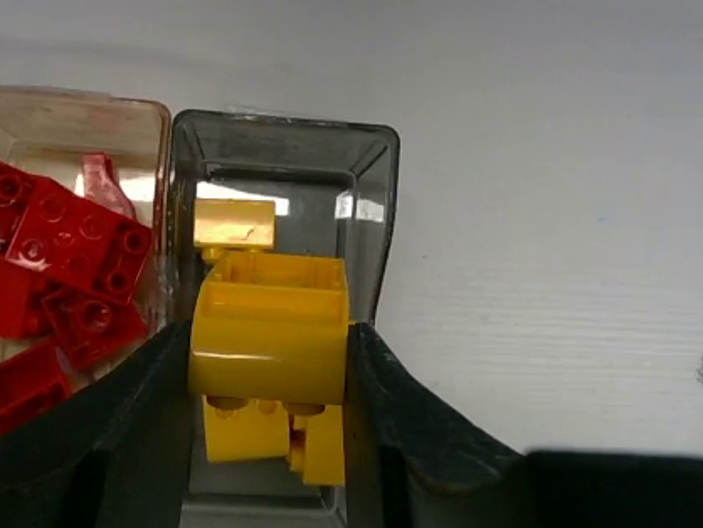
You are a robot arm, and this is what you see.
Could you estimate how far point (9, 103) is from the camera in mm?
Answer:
220 millimetres
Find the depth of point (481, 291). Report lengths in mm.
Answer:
305 millimetres
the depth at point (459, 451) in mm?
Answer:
79 millimetres
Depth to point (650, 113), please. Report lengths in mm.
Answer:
324 millimetres
